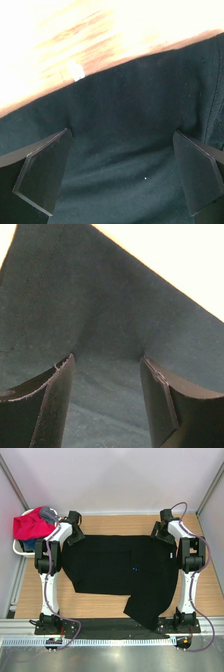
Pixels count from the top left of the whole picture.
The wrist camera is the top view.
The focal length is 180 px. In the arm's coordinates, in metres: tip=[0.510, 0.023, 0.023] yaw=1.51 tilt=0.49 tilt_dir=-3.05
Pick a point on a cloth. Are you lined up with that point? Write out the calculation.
Cloth: at (128, 107)
Spot straight below the gripper: (120, 133)
Offset right in the picture ≈ 0.006 m
Offset up in the picture ≈ 0.023 m
Picture right, in the arm's axes = (cos(yaw), sin(yaw)) = (cos(1.51), sin(1.51)) = (0.061, 0.998)
Picture up, in the arm's axes = (-sin(yaw), cos(yaw)) = (-0.998, 0.061)
Move = offset right × picture right + offset up × picture up = 0.006 × (0.061, 0.998) + 0.023 × (-0.998, 0.061) = (-0.023, 0.007) m
Goal = tip + move = (0.510, 0.023) + (-0.023, 0.007) = (0.487, 0.030) m
Length of the move = √((-0.023)² + 0.007²) = 0.024 m
Lined up (within 0.02 m)? 0.024 ≥ 0.02, so no
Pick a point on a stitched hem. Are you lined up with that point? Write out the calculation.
Stitched hem: at (217, 103)
Spot straight below the gripper: (120, 133)
Offset right in the picture ≈ 0.068 m
Offset up in the picture ≈ 0.030 m
Picture right, in the arm's axes = (cos(yaw), sin(yaw)) = (cos(1.51), sin(1.51)) = (0.061, 0.998)
Picture up, in the arm's axes = (-sin(yaw), cos(yaw)) = (-0.998, 0.061)
Move = offset right × picture right + offset up × picture up = 0.068 × (0.061, 0.998) + 0.030 × (-0.998, 0.061) = (-0.026, 0.070) m
Goal = tip + move = (0.510, 0.023) + (-0.026, 0.070) = (0.484, 0.093) m
Length of the move = √((-0.026)² + 0.070²) = 0.075 m
Lined up (within 0.02 m)? 0.075 ≥ 0.02, so no
